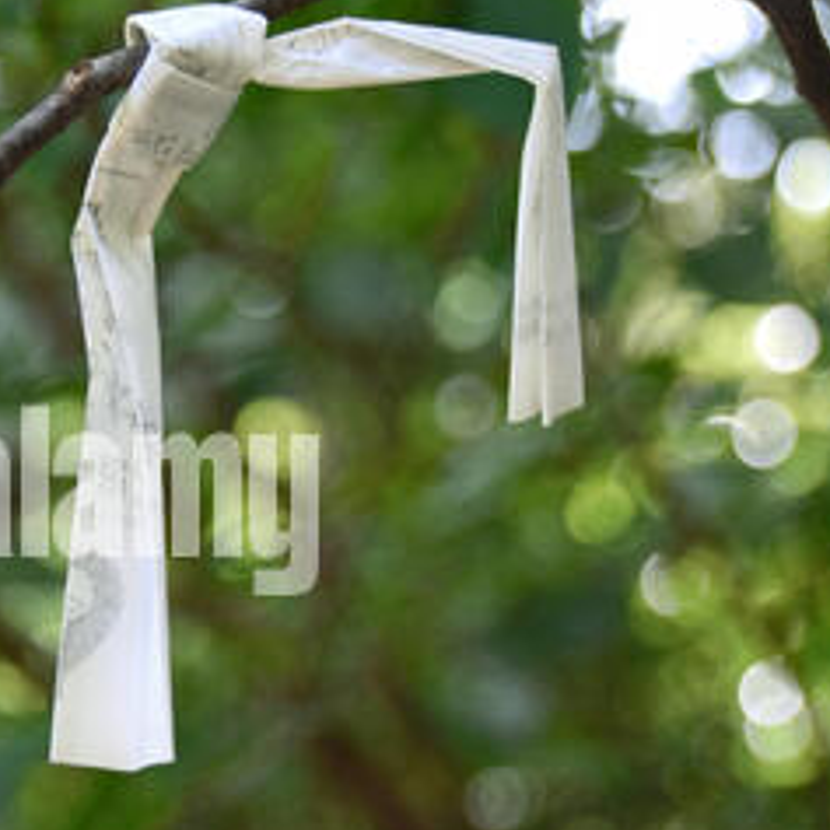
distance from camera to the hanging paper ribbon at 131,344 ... 36 cm
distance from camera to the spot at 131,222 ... 36 cm
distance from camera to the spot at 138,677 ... 35 cm
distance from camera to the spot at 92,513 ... 35 cm
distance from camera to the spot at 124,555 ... 35 cm
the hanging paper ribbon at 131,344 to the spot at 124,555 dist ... 3 cm
